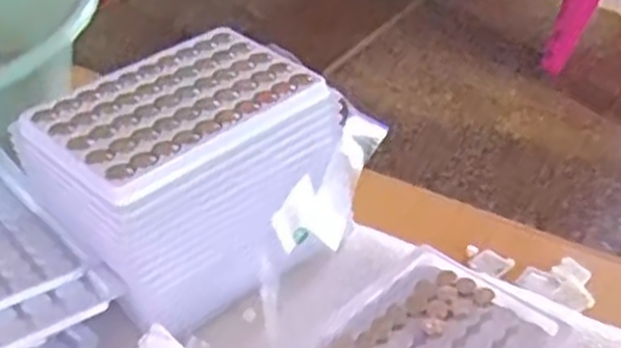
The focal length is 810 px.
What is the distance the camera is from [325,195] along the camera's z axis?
42.9 cm

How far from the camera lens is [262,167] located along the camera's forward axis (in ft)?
1.28

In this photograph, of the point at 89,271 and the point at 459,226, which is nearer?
the point at 89,271

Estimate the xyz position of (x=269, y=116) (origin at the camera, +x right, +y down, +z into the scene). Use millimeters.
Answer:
(-19, -27, 390)

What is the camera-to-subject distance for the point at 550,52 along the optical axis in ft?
7.11

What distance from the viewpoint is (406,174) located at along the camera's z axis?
200.0cm

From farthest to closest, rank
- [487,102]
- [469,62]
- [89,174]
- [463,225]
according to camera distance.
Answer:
[469,62], [487,102], [463,225], [89,174]

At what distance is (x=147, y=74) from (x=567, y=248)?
0.25m

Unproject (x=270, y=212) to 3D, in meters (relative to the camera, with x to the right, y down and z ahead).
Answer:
(-0.019, 0.019, 0.392)

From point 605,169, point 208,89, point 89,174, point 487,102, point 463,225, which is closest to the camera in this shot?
point 89,174

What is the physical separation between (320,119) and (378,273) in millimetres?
88

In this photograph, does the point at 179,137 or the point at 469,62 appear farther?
the point at 469,62

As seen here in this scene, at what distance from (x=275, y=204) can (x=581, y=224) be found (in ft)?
4.45

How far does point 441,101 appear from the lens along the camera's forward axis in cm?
204.4

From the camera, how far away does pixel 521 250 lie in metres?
0.46

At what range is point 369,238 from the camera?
1.488ft

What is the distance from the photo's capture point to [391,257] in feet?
1.45

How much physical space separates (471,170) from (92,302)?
4.544 ft

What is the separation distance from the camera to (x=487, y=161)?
5.500 feet

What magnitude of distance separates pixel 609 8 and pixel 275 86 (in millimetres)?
2106

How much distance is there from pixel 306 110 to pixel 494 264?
14.1cm

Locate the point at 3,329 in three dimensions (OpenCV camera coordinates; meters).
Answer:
(-0.132, 0.068, 0.364)

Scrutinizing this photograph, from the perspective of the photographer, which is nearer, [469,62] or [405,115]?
[469,62]
